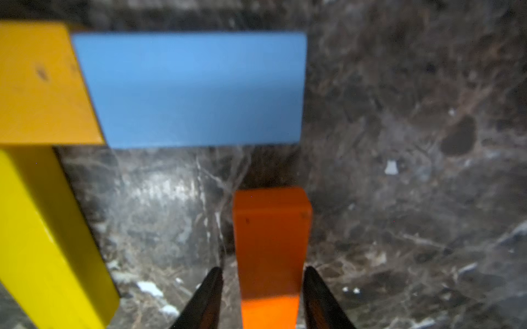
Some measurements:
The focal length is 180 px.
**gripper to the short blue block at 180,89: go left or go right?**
Should be left.

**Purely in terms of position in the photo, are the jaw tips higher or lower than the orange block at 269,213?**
In the photo, the jaw tips appear lower than the orange block at 269,213.

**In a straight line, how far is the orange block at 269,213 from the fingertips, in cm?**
Something like 4.3cm.

